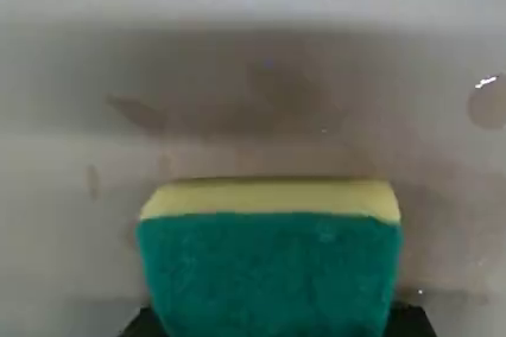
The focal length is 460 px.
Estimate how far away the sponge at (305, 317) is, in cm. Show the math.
Physical size ≈ 5.9 cm
Opposite edges: (159, 317), (386, 317)
Apparent size = 386 - 159 = 227 px
Distance from the camera = focal length × physical size / apparent size = 460 × 5.9 / 227 = 12.0 cm
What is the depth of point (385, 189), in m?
0.128
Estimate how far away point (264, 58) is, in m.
0.126
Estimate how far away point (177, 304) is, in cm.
11.6
